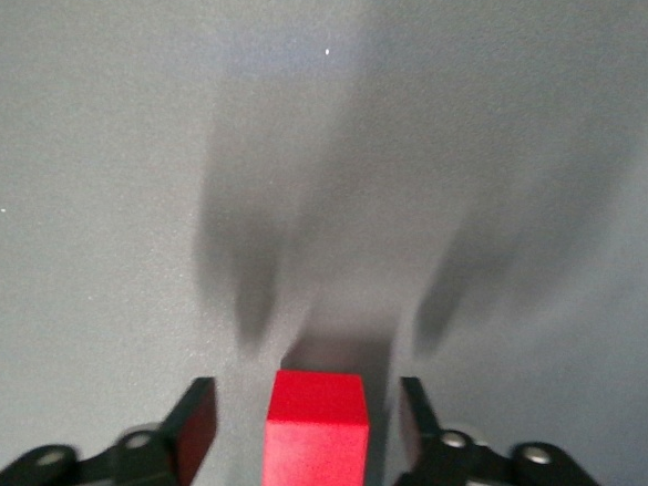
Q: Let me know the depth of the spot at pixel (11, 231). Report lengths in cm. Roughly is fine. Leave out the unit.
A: 15
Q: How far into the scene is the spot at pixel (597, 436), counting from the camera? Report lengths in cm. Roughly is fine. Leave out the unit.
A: 17
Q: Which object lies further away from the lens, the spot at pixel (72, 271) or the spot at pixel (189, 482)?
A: spot at pixel (72, 271)
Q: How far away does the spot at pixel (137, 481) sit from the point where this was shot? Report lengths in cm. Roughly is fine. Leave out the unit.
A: 9
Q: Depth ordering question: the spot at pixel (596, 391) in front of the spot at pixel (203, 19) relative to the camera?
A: Nope.
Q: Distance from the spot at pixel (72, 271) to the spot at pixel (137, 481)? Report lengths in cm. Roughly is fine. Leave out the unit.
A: 9
